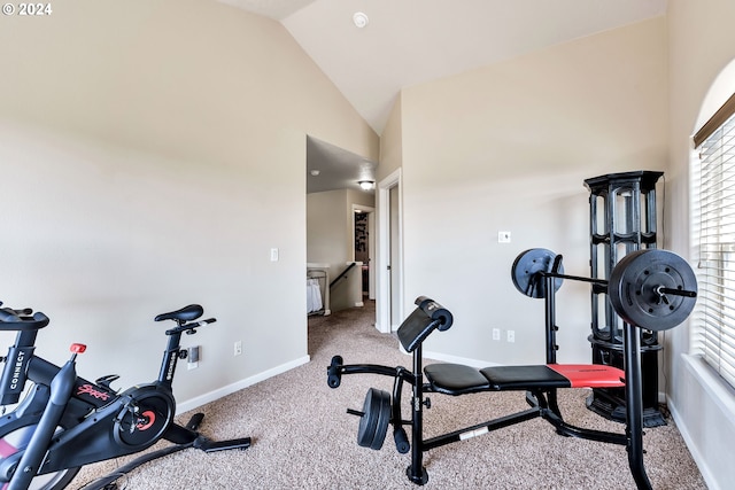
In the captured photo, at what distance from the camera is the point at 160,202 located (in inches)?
86.3

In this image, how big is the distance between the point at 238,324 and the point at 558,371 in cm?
227

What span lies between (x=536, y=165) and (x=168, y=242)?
2.98 metres

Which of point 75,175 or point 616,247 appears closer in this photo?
point 75,175

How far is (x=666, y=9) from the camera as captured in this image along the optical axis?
2338 mm

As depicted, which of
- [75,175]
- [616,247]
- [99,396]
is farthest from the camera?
[616,247]

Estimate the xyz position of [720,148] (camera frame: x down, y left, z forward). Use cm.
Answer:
(-49, -180, 167)

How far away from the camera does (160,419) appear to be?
1.65 m

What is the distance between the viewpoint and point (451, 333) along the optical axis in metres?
3.24

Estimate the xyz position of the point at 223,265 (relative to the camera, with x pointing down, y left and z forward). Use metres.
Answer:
(0.16, 1.13, 2.56)

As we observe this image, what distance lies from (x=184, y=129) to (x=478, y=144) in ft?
8.18

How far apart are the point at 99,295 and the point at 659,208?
378cm

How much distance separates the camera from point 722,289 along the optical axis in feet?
5.59

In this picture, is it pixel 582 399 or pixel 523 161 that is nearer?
pixel 582 399

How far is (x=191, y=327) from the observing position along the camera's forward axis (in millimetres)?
1892

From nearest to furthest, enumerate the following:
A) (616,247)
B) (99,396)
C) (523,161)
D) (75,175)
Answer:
(99,396), (75,175), (616,247), (523,161)

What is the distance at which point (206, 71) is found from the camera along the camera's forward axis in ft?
8.11

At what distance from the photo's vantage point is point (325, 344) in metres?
3.85

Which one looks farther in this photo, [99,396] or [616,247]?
[616,247]

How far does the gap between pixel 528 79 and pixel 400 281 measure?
243 centimetres

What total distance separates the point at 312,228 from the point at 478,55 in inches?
174

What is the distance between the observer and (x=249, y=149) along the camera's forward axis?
2.76 meters

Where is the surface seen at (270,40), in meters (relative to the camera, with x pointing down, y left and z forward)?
(-1.85, 0.88, 2.95)
